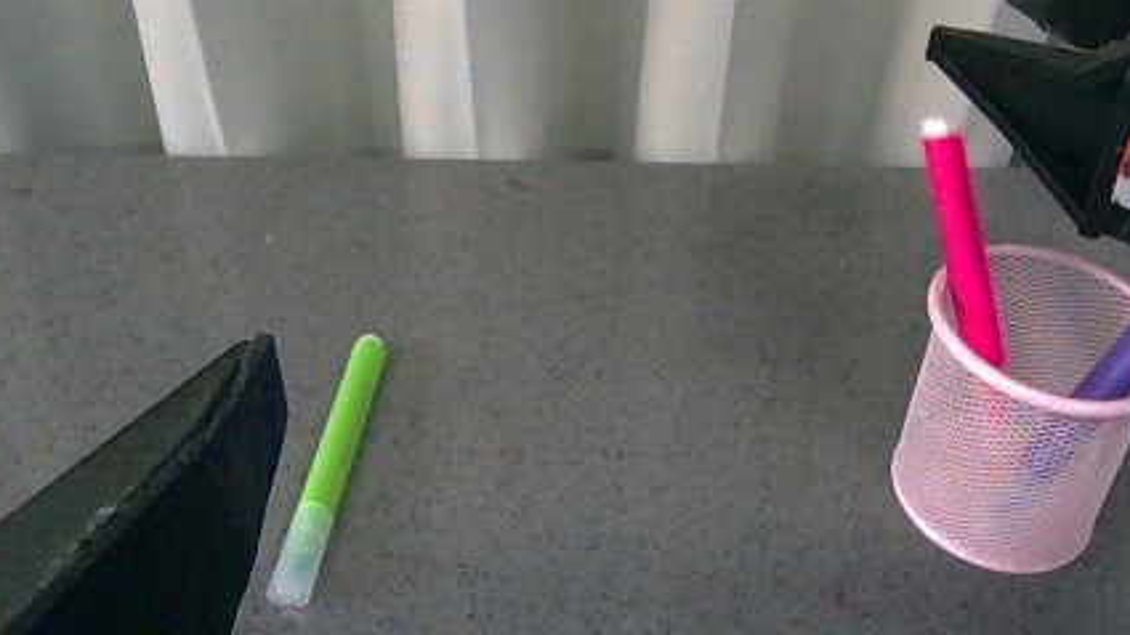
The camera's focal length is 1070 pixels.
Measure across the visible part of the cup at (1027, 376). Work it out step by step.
True span ≈ 12.7 cm
Endpoints: (986, 568), (1054, 251)
Apparent span = √((1054 − 986)² + (568 − 251)²) = 324 px
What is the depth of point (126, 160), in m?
0.642
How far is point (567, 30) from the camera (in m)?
0.646
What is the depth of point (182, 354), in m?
0.495
